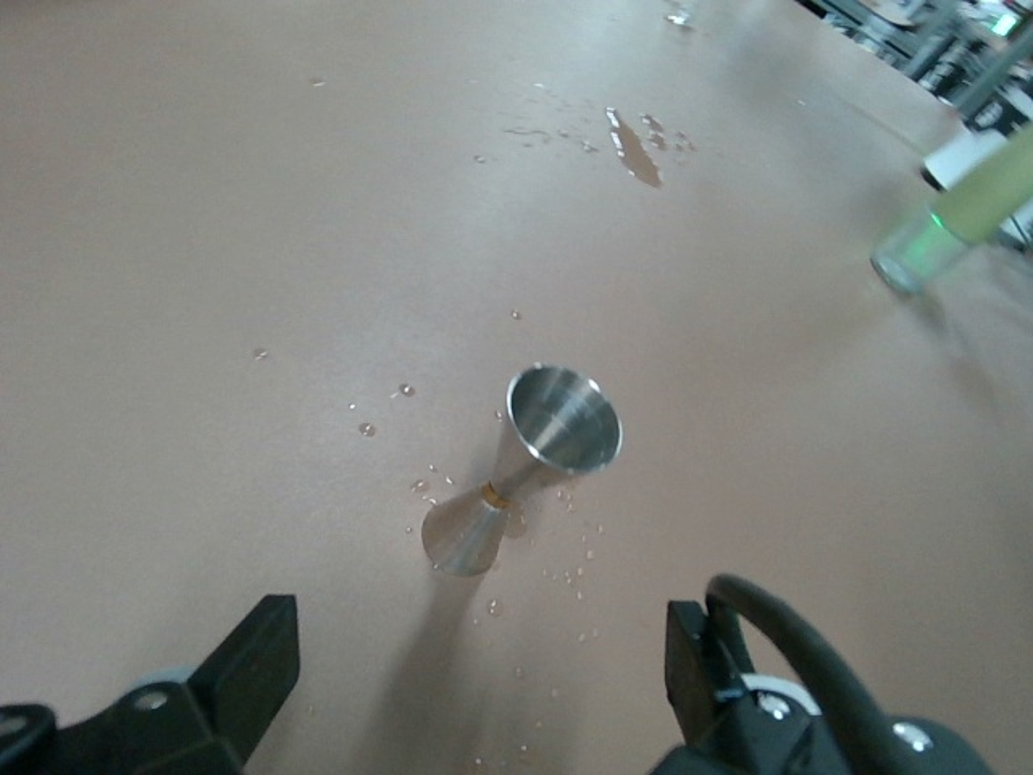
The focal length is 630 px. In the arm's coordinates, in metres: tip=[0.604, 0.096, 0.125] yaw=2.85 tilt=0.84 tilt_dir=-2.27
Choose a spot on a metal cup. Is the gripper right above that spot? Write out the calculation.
Metal cup: at (560, 431)
Spot straight below the gripper: (373, 724)
Error right in the picture ~ 0.041 m
Error up in the picture ~ 0.093 m
Picture right, in the arm's axes = (cos(yaw), sin(yaw)) = (cos(2.85), sin(2.85)) = (-0.958, 0.287)
Picture up, in the arm's axes = (-sin(yaw), cos(yaw)) = (-0.287, -0.958)
Move = error right * picture right + error up * picture up = 0.041 * (-0.958, 0.287) + 0.093 * (-0.287, -0.958) = (-0.066, -0.077) m
New position = tip + move = (0.604, 0.096) + (-0.066, -0.077) = (0.538, 0.019) m
Length of the move = sqrt((-0.066)**2 + (-0.077)**2) = 0.101 m
Lined up (within 0.02 m)? 0.101 >= 0.02, so no
